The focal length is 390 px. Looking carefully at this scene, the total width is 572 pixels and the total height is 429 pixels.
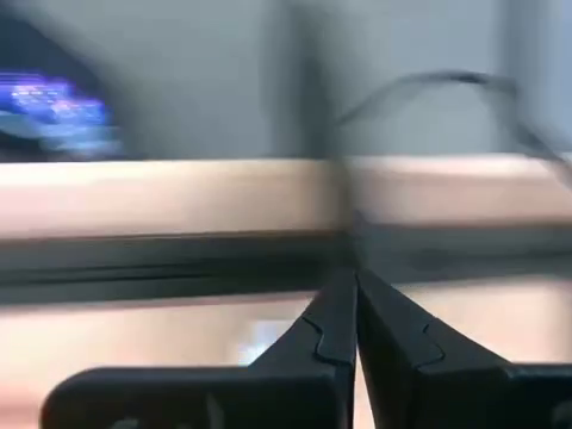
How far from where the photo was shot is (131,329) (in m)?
0.142

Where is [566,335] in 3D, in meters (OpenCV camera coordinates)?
(0.112, 0.049, 0.146)

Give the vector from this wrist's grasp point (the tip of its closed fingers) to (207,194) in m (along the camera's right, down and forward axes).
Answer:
(-0.045, -0.026, 0.026)

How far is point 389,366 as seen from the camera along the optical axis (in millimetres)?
69

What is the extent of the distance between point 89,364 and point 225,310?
0.053 m

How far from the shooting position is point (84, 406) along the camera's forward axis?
3.7cm

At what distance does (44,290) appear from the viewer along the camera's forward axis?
0.137 m

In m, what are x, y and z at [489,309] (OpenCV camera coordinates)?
(0.079, 0.037, 0.145)

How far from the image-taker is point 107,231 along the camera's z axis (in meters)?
0.134

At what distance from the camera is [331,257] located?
13.8cm

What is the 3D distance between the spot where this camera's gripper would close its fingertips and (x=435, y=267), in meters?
0.049

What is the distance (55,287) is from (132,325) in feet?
0.093

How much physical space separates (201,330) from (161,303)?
0.017 m

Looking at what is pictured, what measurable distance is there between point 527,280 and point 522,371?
0.131 metres

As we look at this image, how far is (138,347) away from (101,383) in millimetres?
117

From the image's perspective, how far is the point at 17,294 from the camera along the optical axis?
0.137m

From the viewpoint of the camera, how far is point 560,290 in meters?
0.144

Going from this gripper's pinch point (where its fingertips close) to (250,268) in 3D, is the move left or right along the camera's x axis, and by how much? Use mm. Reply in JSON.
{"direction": "left", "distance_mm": 31}

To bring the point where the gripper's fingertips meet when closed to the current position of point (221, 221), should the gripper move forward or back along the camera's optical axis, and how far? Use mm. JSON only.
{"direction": "forward", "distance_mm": 27}

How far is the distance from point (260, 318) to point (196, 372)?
0.354 ft

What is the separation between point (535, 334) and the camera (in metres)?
0.146

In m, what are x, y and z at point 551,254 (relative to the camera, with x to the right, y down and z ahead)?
(0.102, 0.015, 0.140)
